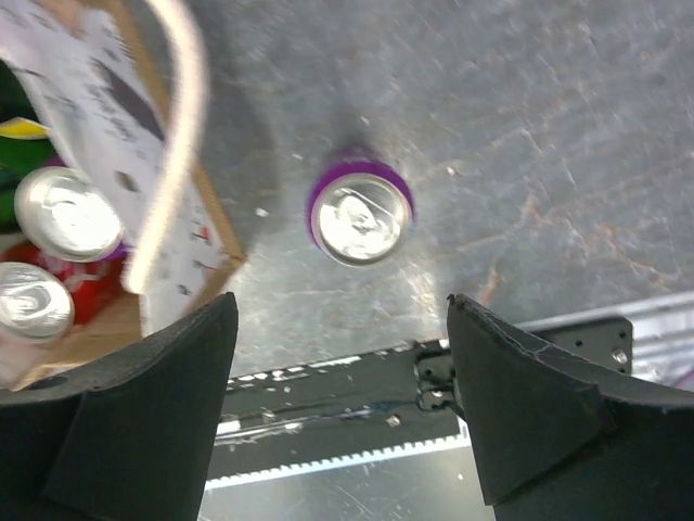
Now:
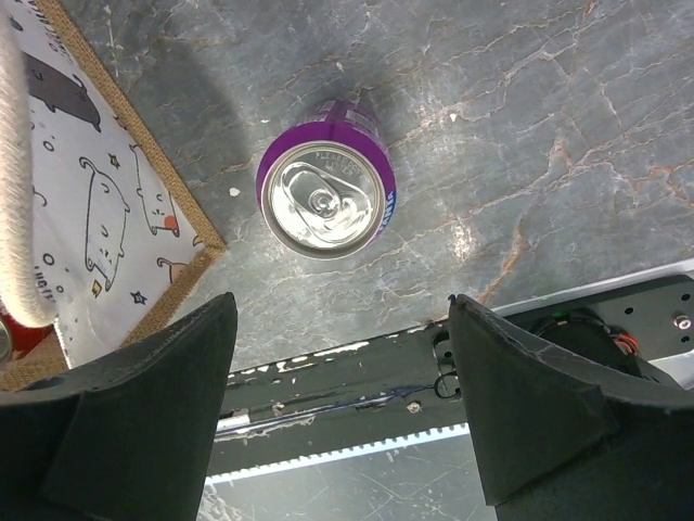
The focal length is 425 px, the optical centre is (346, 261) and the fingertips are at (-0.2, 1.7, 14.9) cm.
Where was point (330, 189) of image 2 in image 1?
[368, 212]
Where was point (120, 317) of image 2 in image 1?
[172, 304]
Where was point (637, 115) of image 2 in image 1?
[589, 185]
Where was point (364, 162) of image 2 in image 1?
[398, 194]
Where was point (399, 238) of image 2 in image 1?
[396, 265]
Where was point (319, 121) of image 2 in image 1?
[361, 159]
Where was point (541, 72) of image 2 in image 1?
[520, 144]
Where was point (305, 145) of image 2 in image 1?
[353, 176]
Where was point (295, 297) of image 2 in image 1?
[300, 311]
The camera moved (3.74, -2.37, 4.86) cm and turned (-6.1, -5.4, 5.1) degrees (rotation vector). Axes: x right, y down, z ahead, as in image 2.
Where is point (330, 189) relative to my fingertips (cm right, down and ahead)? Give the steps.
Same point in image 1: (368, 212)
Lens distortion: small
With the camera's turn undone = (368, 212) rotated by (6.1, 5.4, -5.1) degrees = (403, 161)
Parallax in x = 403 - 330 = 73 px
Pixels from centre = 403 - 346 = 57 px
Depth = (focal length * move right - pixels from centre * move ahead) / parallax = (425 * 3.74 - 57 * 4.86) / 73 = (1589.5 - 277.02) / 73 = 1312.48 / 73 = 18.0 cm
Right of the camera = (x - centre x) * depth / focal length = (330 - 346) * 18.0 / 425 = -0.7 cm
Down from the camera = (y - centre y) * depth / focal length = (189 - 261) * 18.0 / 425 = -3.0 cm
From the fingertips = (right, down, depth) - fingertips = (-0.7, -3.0, 18.0) - (-0.2, 1.7, 14.9) = (-0.5, -4.7, 3.1) cm
If I closed now, would that point be between the fingertips? no
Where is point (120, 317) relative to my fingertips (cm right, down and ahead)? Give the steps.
Same point in image 1: (172, 304)
Lens distortion: small
With the camera's turn undone = (172, 304) rotated by (6.1, 5.4, -5.1) degrees = (220, 271)
Parallax in x = 220 - 120 = 100 px
Pixels from centre = 220 - 346 = -126 px
Depth = (focal length * move right - pixels from centre * move ahead) / parallax = (425 * 3.74 - (-126) * 4.86) / 100 = (1589.5 - (-612.36)) / 100 = 2201.86 / 100 = 22.0 cm
Right of the camera = (x - centre x) * depth / focal length = (120 - 346) * 22.0 / 425 = -11.7 cm
Down from the camera = (y - centre y) * depth / focal length = (317 - 261) * 22.0 / 425 = 2.9 cm
From the fingertips = (right, down, depth) - fingertips = (-11.7, 2.9, 22.0) - (-0.2, 1.7, 14.9) = (-11.5, 1.2, 7.1) cm
If I closed now, would that point be between the fingertips? no
